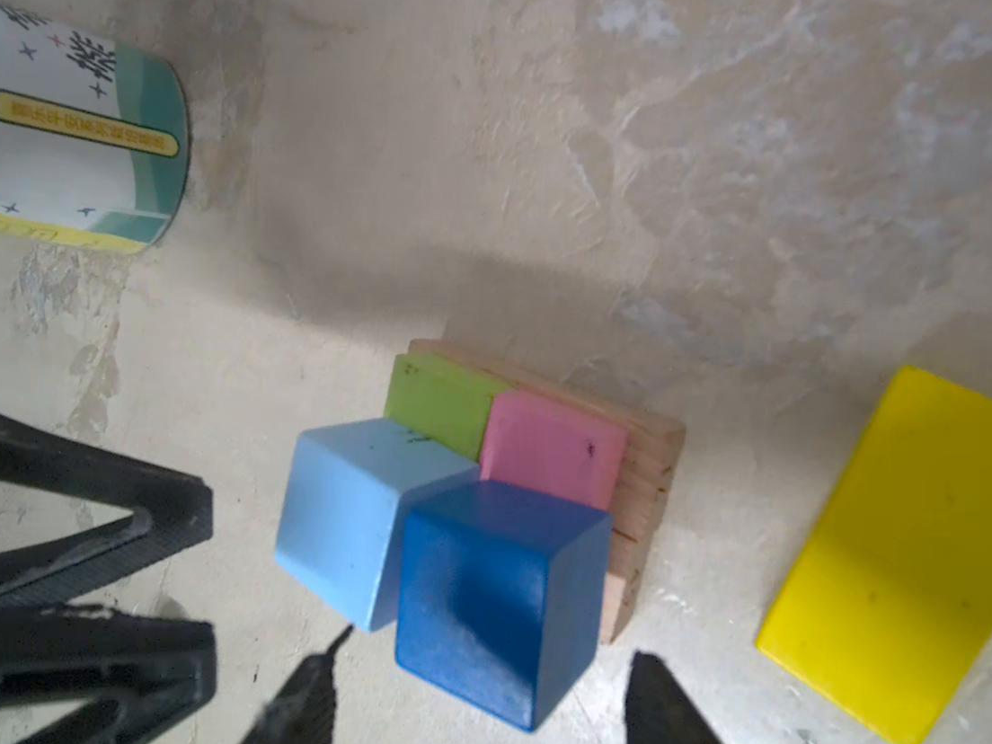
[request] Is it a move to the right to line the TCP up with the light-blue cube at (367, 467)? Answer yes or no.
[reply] No.
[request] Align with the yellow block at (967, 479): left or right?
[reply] right
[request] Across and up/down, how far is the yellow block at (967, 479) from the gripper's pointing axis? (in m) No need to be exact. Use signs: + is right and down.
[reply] (0.09, -0.02)
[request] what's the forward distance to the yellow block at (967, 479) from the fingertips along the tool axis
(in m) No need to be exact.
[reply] 0.02
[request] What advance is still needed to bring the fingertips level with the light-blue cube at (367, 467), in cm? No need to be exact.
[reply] 4
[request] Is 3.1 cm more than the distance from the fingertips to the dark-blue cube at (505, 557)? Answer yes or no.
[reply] Yes.
